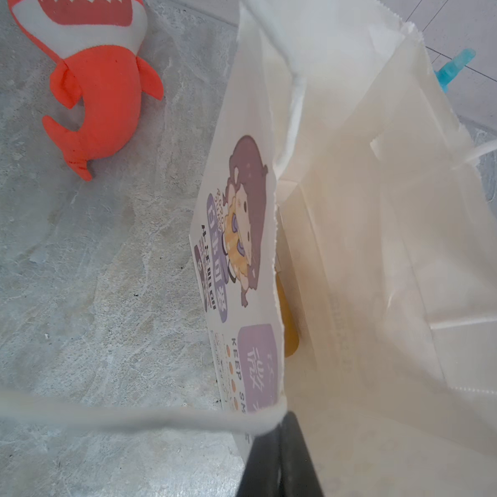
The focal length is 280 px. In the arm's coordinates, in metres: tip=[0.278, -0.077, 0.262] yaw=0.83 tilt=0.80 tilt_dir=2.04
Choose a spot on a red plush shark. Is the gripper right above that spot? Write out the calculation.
Red plush shark: at (98, 83)
Where the gripper would land: (195, 368)
Gap right in the picture ≈ -0.123 m
Gap up in the picture ≈ 0.272 m
Picture right, in the arm's axes = (cos(yaw), sin(yaw)) = (cos(0.83), sin(0.83)) = (0.675, 0.738)
Picture up, in the arm's axes = (-sin(yaw), cos(yaw)) = (-0.738, 0.675)
Move = gap right × picture right + gap up × picture up = -0.123 × (0.675, 0.738) + 0.272 × (-0.738, 0.675) = (-0.284, 0.093) m
Target = tip + move = (0.278, -0.077) + (-0.284, 0.093) = (-0.006, 0.016) m
Length of the move = √((-0.284)² + 0.093²) = 0.299 m
Lined up (within 0.02 m)? 0.299 ≥ 0.02, so no
